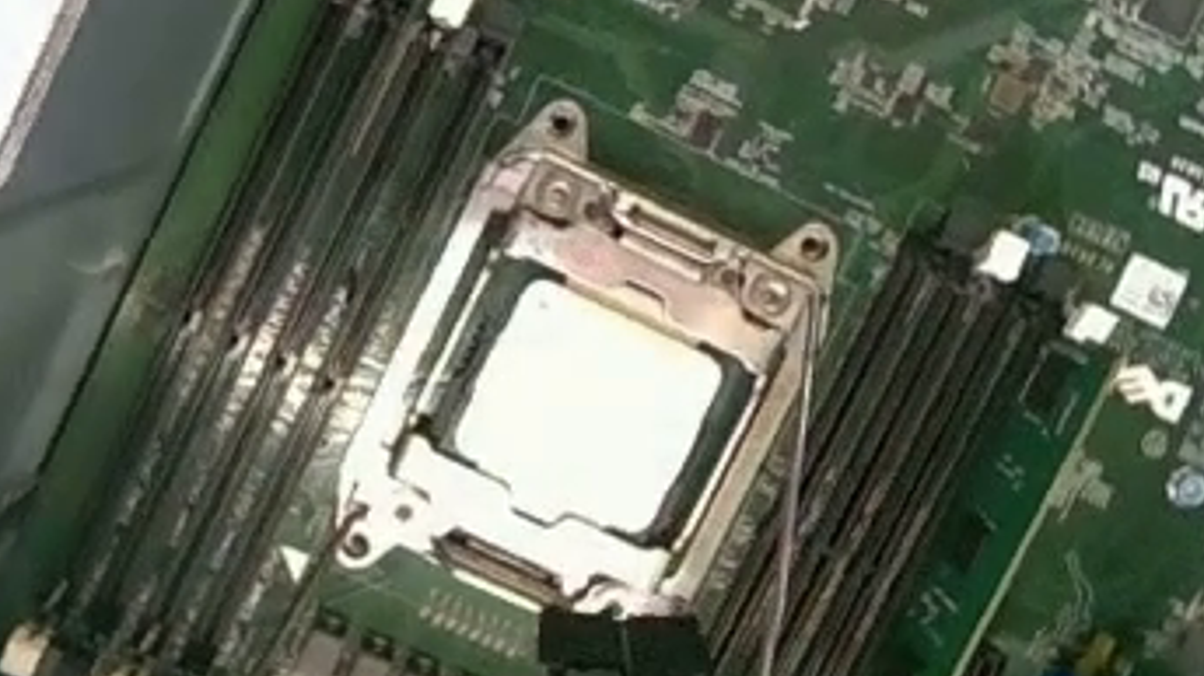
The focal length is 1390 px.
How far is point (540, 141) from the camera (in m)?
0.275
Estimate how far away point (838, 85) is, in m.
0.279
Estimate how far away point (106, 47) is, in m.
0.192
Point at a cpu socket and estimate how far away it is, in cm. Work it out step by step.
Location: (593, 380)
Endpoints: (493, 586), (674, 214)
Span in pixels = √((674 − 493)² + (586 − 214)²) = 414 px
Physical span ≈ 8.4 cm
Distance from the camera = focal length × physical span / span in pixels = 1390 × 8.4 / 414 = 28.2 cm
